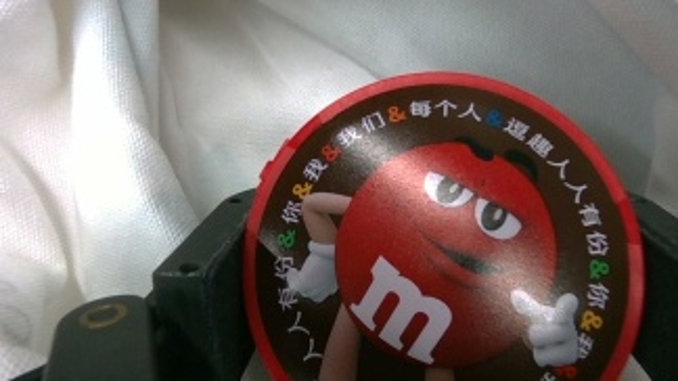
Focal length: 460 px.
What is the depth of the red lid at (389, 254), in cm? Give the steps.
Real size ≈ 6.2 cm
Endpoints: (245, 254), (641, 254)
Size in the image = 641 − 245 = 396 px
Depth = focal length × real size ÷ size in the image = 460 × 6.2 ÷ 396 = 7.2 cm
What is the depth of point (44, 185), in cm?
11.0
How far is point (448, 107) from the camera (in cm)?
7.6
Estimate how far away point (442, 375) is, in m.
0.07
